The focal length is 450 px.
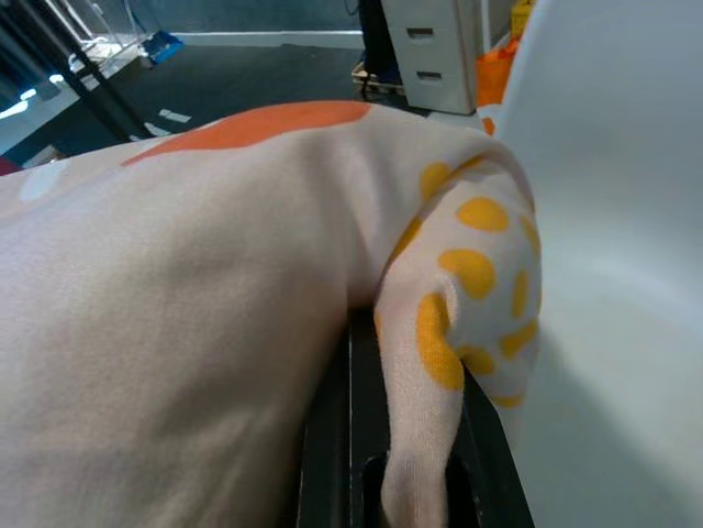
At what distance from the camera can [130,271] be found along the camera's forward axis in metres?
0.066

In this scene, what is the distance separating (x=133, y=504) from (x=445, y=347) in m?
0.050

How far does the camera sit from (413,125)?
0.118m

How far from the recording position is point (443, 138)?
11.7 centimetres

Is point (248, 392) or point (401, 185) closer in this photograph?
point (248, 392)

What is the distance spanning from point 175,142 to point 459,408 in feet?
0.262

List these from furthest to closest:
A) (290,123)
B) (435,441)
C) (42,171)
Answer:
(42,171) > (290,123) > (435,441)

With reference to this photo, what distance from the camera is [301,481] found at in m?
0.062

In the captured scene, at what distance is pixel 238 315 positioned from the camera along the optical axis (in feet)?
0.228

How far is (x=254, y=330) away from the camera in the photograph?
7.1cm

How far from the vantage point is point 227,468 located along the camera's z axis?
0.218 feet

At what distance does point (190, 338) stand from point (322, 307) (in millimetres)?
26

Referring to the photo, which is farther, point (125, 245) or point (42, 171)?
point (42, 171)

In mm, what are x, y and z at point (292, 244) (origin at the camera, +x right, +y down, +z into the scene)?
(-11, -2, 80)

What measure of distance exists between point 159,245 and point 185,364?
0.019 m

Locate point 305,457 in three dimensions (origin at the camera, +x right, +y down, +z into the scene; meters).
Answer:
(-0.007, 0.029, 0.064)

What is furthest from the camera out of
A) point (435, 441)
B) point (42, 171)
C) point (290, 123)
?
point (42, 171)

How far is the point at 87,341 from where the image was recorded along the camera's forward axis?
0.063m

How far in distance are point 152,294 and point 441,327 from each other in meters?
0.046

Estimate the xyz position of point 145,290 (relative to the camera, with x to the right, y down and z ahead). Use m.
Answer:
(-0.031, 0.005, 0.066)

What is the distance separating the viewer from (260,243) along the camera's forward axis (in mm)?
75

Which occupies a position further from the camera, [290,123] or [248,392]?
[290,123]

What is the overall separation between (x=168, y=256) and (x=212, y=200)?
1.3cm
